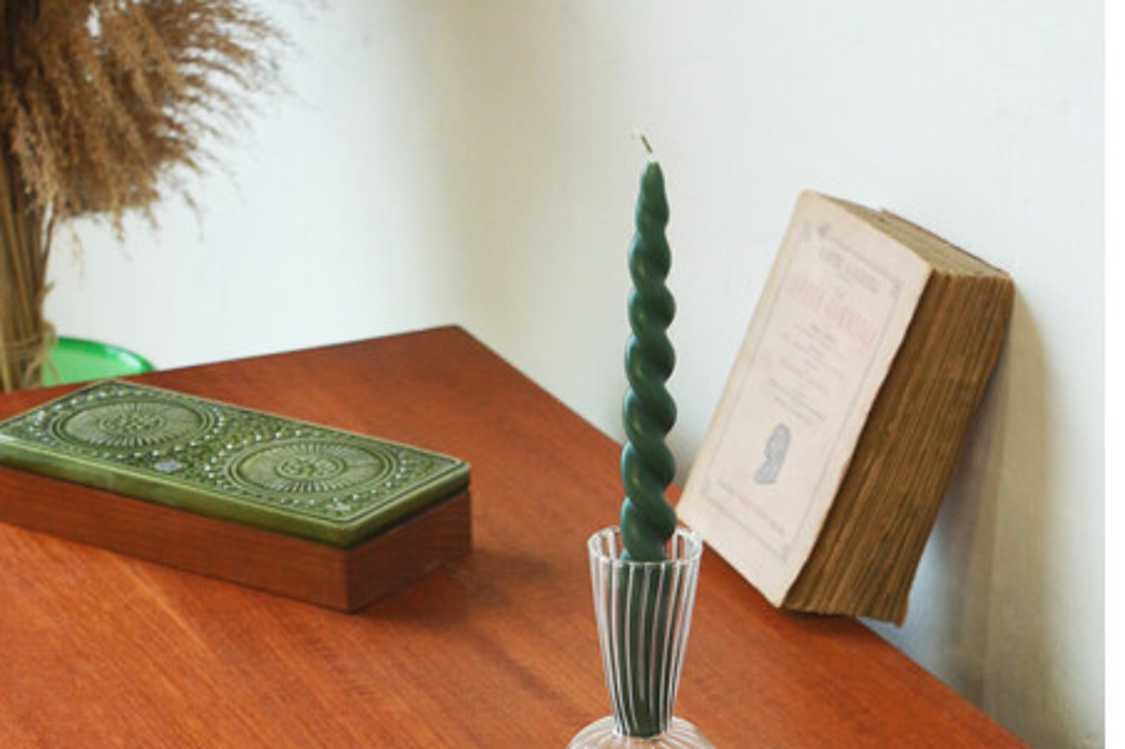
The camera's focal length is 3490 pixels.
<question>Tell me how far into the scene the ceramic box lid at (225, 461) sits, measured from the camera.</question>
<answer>about 1.576 meters</answer>
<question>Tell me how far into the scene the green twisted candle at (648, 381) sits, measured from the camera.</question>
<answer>about 1.245 meters</answer>
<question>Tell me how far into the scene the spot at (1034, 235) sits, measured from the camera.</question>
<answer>about 1.416 meters</answer>
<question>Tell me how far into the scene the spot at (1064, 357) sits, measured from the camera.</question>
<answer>about 1.413 meters</answer>
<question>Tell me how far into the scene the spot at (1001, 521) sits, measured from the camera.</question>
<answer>about 1.474 meters</answer>
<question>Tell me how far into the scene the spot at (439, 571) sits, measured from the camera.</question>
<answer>about 1.561 meters</answer>
